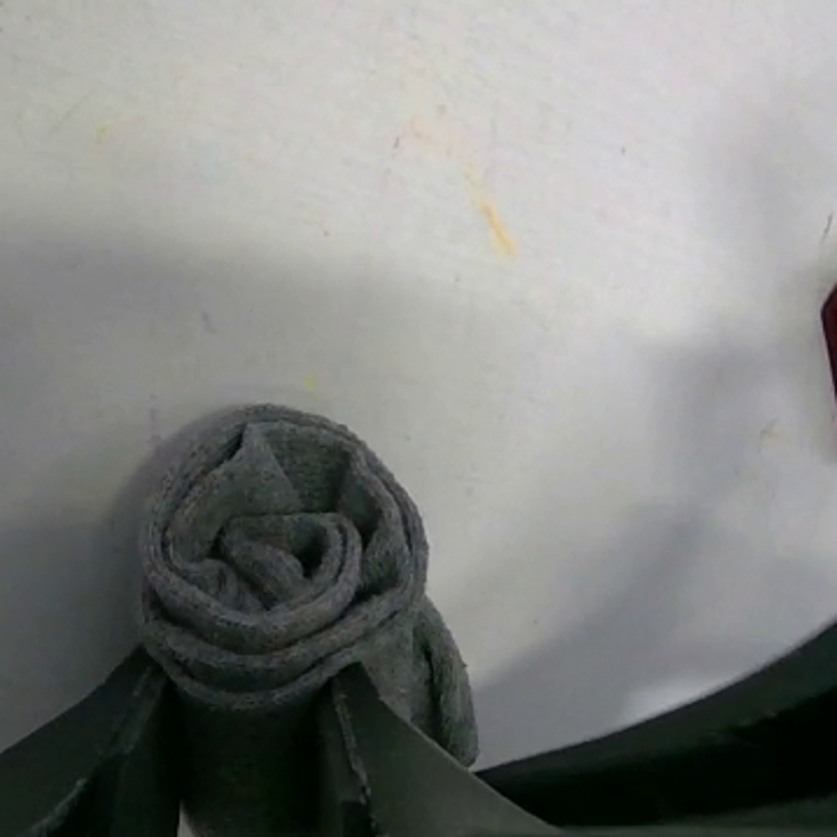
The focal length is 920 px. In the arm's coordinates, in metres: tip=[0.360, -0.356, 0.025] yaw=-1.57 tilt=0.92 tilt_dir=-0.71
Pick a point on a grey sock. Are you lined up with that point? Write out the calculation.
Grey sock: at (283, 542)
Spot straight below the gripper: (203, 629)
Error right in the image ~ -0.002 m
Error up in the image ~ 0.020 m
Image right, in the arm's axes = (cos(yaw), sin(yaw)) = (cos(-1.57), sin(-1.57)) = (0.001, -1.000)
Image up, in the arm's axes = (-sin(yaw), cos(yaw)) = (1.000, 0.001)
Move = error right * image right + error up * image up = -0.002 * (0.001, -1.000) + 0.020 * (1.000, 0.001) = (0.020, 0.002) m
Goal = tip + move = (0.360, -0.356) + (0.020, 0.002) = (0.380, -0.354) m
Distance to move = sqrt(0.020**2 + 0.002**2) = 0.02010 m
Lined up (within 0.02 m)? 0.02010 >= 0.02, so no
